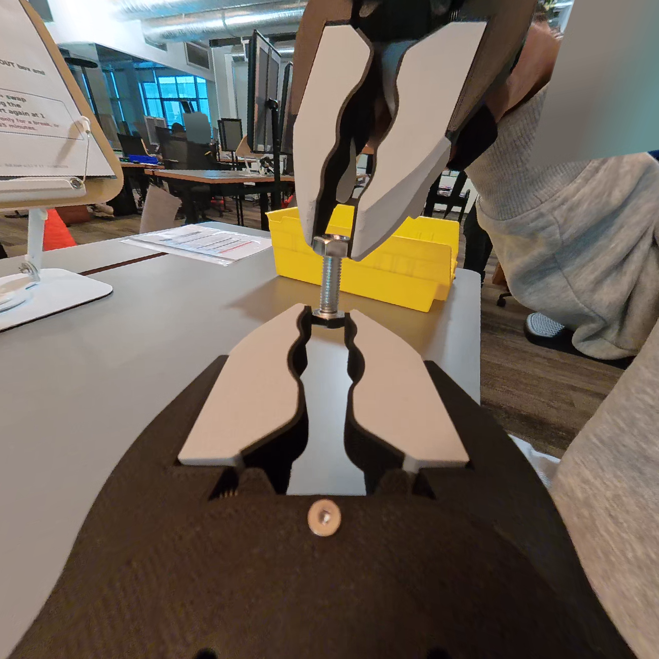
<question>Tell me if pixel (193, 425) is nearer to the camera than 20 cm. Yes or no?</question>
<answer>Yes</answer>
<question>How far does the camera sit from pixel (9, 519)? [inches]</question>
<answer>Around 6.1 in.</answer>
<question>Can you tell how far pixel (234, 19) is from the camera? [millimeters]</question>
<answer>Its depth is about 4632 mm.</answer>
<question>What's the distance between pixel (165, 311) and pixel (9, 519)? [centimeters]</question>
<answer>roughly 24.8 cm</answer>
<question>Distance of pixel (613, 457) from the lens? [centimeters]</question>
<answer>Looks like 16.0 cm.</answer>
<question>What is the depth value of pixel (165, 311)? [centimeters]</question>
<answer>36.2 cm, roughly.</answer>
